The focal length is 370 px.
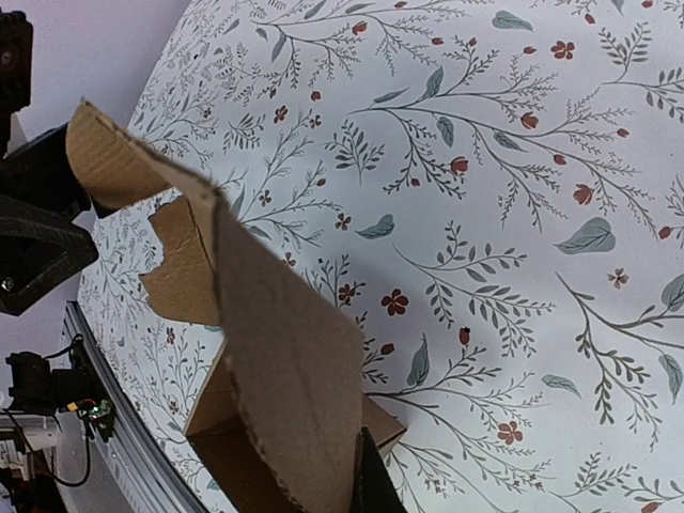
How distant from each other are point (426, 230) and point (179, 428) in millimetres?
316

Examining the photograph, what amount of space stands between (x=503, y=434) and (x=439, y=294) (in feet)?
0.297

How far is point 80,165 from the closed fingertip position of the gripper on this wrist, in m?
0.126

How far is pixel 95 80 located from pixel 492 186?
651mm

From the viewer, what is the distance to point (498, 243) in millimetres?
193

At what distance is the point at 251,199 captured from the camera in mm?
308

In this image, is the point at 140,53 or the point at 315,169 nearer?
the point at 315,169

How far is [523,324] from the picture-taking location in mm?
179

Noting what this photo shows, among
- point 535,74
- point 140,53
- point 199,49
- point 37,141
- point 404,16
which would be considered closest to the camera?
point 37,141

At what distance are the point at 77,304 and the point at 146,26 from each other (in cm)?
55.3

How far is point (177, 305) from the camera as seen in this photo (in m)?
0.175

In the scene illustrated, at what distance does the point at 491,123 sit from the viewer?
0.204m

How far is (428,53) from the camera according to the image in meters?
0.236

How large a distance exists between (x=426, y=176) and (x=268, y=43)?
25.2cm

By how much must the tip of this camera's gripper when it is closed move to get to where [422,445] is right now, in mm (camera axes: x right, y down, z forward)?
(47, 62, 103)

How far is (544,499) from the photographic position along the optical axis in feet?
0.495

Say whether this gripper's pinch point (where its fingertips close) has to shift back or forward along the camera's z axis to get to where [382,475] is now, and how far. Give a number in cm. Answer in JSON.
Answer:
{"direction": "back", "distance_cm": 2.5}

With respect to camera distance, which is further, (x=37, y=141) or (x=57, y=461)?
(x=57, y=461)

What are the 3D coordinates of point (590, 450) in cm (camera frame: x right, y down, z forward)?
(13.2, 10.5, 14.4)

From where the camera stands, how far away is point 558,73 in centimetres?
18.2

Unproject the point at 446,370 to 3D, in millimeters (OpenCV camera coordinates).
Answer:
(59, 67, 198)

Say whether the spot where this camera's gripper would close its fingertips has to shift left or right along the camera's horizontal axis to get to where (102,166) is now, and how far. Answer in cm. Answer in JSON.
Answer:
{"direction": "left", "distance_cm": 8.3}

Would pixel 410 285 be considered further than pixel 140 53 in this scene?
No

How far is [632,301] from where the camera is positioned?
14.7cm

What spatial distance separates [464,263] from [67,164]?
0.248 meters

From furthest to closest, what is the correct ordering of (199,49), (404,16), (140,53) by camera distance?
(140,53) > (199,49) > (404,16)

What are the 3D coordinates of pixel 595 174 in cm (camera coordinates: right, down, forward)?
(14.0, -4.4, 16.6)
